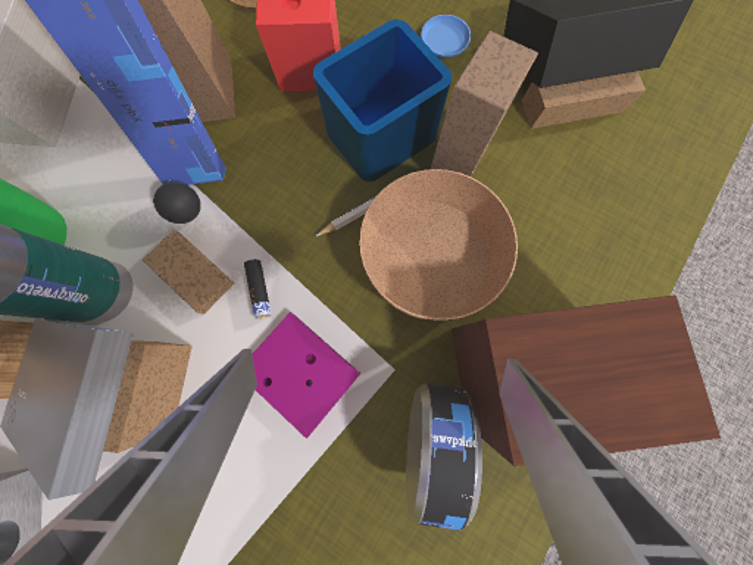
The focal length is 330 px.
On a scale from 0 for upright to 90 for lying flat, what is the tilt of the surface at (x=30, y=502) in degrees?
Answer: 0
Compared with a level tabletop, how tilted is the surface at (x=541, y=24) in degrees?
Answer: 89
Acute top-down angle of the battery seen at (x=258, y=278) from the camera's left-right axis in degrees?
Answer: 75
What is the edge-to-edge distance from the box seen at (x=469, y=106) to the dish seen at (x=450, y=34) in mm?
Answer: 87
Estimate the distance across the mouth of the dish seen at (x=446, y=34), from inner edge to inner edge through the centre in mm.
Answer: 48
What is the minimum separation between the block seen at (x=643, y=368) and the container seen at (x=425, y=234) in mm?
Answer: 6
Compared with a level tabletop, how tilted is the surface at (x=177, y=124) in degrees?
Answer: 67
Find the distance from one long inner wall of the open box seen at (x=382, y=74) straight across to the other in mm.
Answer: 61
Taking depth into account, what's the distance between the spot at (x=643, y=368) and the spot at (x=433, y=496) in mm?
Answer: 139
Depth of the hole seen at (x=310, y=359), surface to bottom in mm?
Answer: 6
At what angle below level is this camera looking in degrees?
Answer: 78
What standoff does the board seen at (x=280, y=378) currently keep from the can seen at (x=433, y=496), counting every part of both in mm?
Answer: 46
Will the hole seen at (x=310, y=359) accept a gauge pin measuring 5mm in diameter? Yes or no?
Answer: yes
